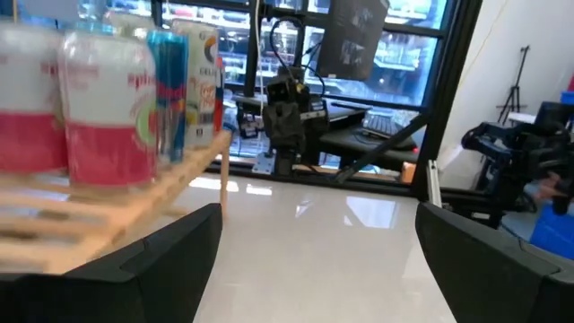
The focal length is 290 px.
> Is the point at (122, 257) or is the point at (398, 228) the farther one from the camera?
the point at (398, 228)
> What's the camera's distance to the point at (365, 21) (centimeters)? Roughly is fine.
about 119 cm
> With the point at (126, 122) as zero, what's the depth of the point at (517, 31) (centimeters)? Roughly is fine.
about 288 cm
